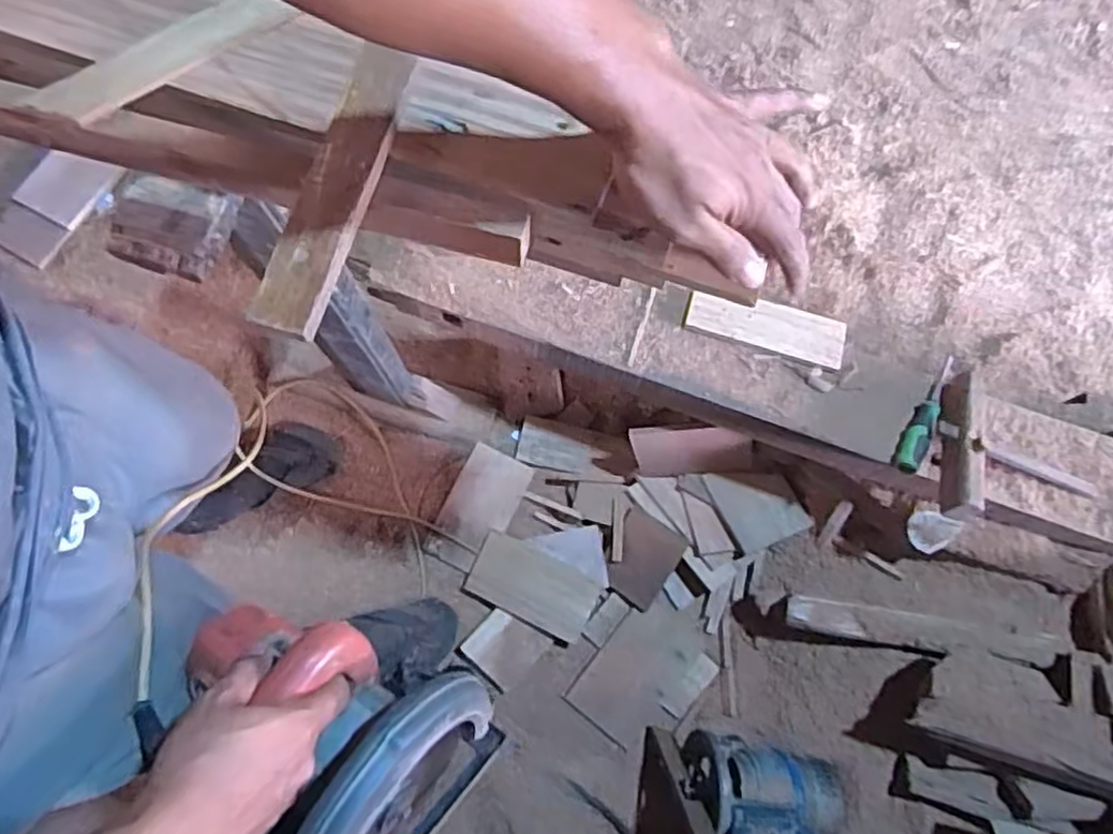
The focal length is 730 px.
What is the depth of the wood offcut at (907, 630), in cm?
101.3
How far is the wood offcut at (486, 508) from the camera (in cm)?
126.0
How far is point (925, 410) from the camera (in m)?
0.95
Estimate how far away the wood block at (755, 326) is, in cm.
100.3
